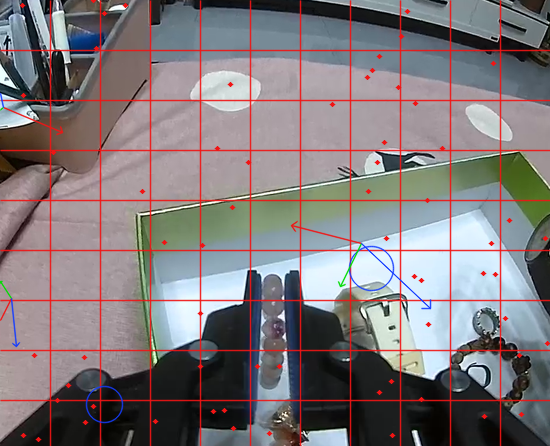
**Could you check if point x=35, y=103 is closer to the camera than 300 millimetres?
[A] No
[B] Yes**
[B]

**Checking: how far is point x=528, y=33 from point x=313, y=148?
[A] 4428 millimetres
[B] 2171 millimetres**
[B]

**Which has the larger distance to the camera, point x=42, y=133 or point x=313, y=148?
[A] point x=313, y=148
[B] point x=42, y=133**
[A]

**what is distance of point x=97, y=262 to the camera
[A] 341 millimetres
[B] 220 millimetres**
[B]

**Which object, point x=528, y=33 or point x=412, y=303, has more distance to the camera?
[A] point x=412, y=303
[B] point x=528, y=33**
[B]

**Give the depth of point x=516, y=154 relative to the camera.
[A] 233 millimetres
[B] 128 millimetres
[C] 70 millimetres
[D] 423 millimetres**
[A]

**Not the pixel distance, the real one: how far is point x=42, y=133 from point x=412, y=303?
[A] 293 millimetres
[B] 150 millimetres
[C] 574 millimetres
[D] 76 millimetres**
[A]

